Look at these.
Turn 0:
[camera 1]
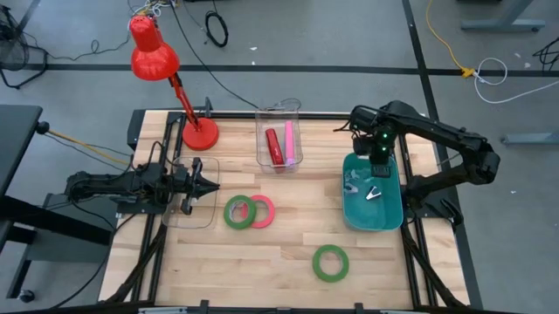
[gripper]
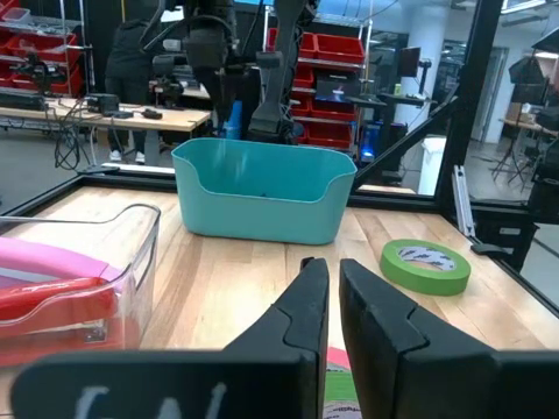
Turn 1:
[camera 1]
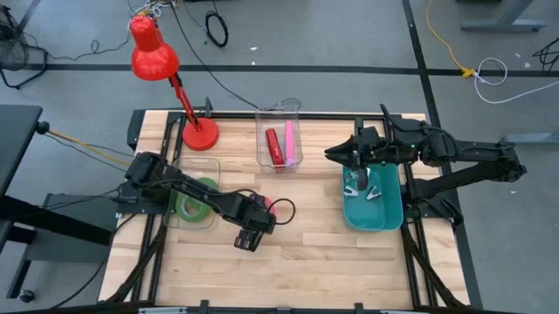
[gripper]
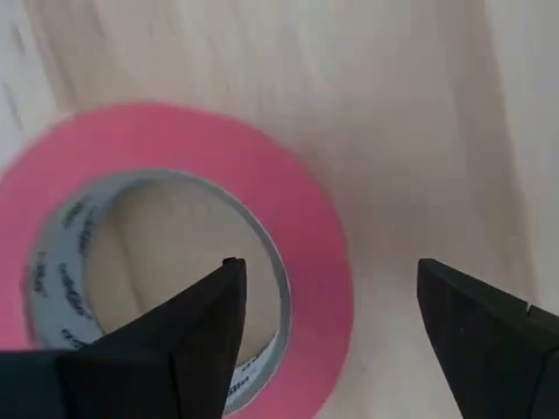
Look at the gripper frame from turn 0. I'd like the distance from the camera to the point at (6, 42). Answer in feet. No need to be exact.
About 13 feet
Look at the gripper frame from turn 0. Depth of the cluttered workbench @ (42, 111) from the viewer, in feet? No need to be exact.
About 6 feet
